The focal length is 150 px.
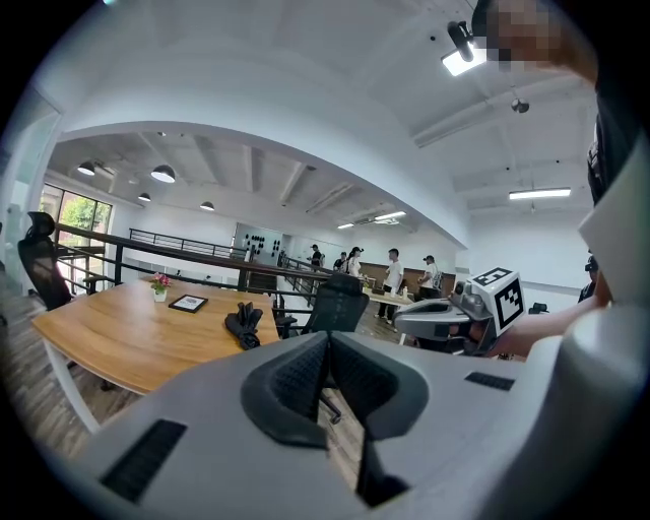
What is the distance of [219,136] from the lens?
1.092 m

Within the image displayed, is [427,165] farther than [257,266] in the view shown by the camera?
Yes

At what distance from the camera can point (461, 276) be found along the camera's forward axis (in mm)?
3280

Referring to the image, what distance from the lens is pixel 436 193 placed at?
7.798 ft

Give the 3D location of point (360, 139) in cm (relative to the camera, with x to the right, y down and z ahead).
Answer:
(44.2, -150.1, 163.3)

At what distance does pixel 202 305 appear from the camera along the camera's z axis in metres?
0.698

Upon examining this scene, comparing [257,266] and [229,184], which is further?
[229,184]

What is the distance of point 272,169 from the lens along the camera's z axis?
417.1cm

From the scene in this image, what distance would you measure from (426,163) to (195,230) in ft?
23.220

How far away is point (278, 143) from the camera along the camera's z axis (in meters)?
1.232

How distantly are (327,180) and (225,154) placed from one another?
10.059 ft

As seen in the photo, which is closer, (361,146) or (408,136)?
(361,146)

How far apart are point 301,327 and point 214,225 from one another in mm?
5513

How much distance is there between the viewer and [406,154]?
2017 mm

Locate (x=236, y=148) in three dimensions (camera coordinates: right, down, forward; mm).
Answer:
(-2344, -2892, 3206)

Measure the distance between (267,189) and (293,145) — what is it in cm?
451.3

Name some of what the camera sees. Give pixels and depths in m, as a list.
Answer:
- umbrella (245, 326): 0.534 m

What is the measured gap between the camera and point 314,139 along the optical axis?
1.372 meters
